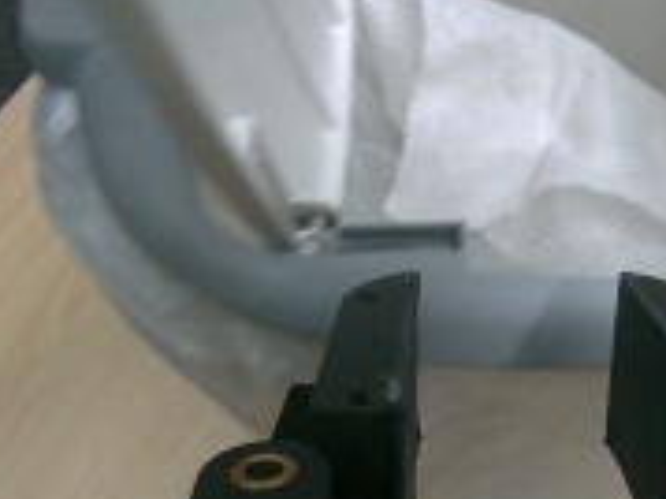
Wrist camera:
### Are the camera and pixel (440, 91) less than 42 cm apart? Write 1 for yes and 0 for no.
1

### Now determine: pixel (608, 20) or pixel (154, 165), which is farther from the camera? Tell me briefly.
Looks like pixel (608, 20).

### In this picture, how far from the camera is pixel (500, 24)? Tell me briefly.
About 25.7 cm.

### Which one is deeper in the image, pixel (232, 184) or pixel (213, 225)? Tell me briefly.
The more distant is pixel (213, 225).

